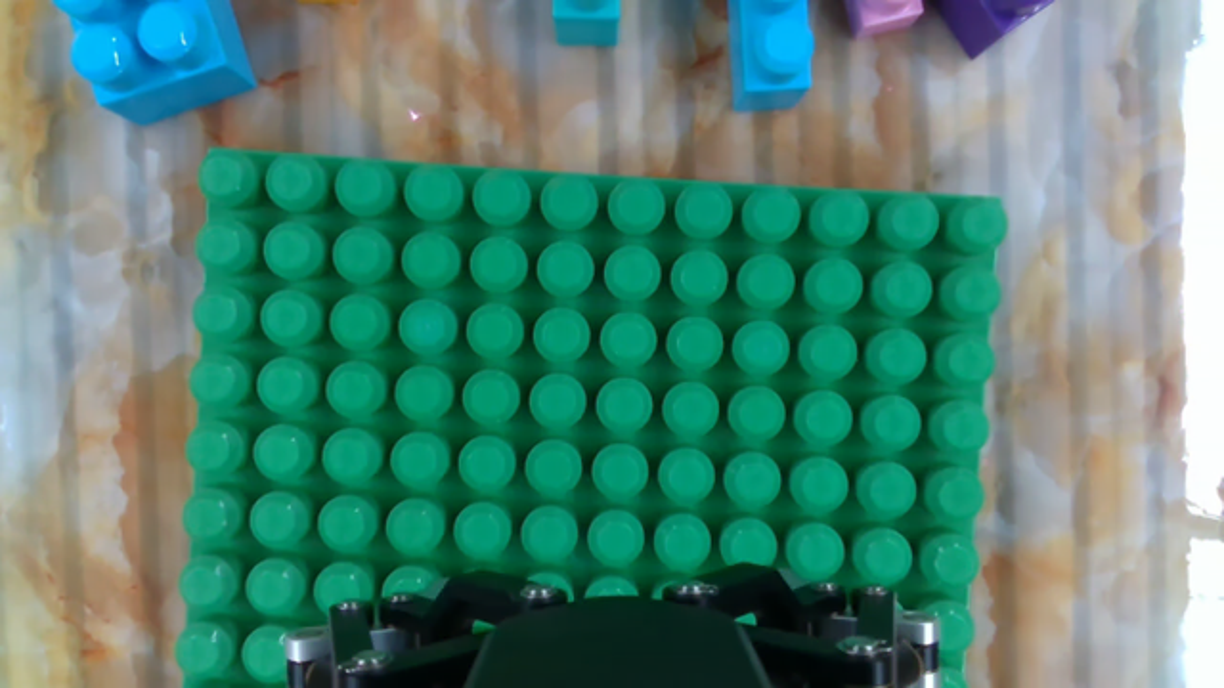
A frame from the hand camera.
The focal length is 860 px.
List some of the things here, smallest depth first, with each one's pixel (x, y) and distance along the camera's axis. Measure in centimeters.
- blue toy brick: [771, 41]; 39.0 cm
- blue toy brick: [144, 62]; 39.9 cm
- green building block baseplate: [406, 377]; 40.4 cm

